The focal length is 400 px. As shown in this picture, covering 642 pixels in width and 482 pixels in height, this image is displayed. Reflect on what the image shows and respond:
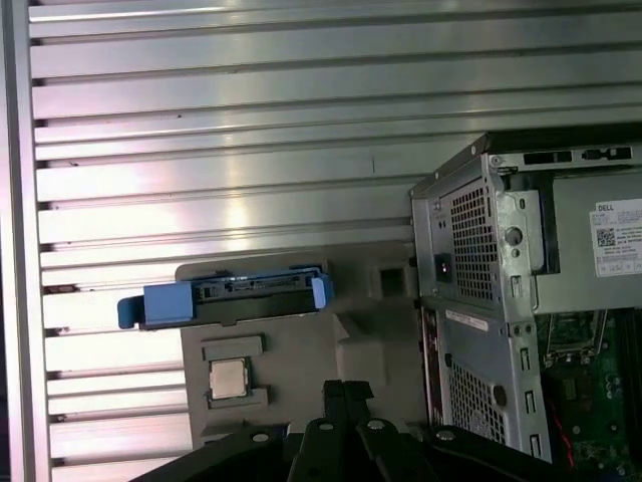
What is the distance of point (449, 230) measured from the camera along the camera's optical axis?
0.322 metres

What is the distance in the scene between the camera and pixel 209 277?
0.366 metres

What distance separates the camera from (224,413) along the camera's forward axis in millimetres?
360

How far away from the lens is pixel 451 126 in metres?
0.390

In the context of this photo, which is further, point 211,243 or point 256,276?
point 211,243

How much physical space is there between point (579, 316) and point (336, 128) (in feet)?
0.941

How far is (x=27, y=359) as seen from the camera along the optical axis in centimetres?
36.9

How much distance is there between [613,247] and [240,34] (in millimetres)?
361

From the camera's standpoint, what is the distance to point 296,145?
0.385 m

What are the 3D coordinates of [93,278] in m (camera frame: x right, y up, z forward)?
(-0.213, -0.031, 0.375)

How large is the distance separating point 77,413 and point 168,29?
0.378m

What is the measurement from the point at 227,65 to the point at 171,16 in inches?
2.93

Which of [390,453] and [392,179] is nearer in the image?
[390,453]

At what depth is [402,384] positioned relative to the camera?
1.215 feet

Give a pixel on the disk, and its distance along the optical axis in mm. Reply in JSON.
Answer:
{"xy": [242, 295], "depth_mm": 222}

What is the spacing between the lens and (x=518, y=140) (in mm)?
213

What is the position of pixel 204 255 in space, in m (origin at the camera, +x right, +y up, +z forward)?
(-0.109, -0.009, 0.378)

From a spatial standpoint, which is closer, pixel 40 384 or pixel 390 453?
pixel 390 453
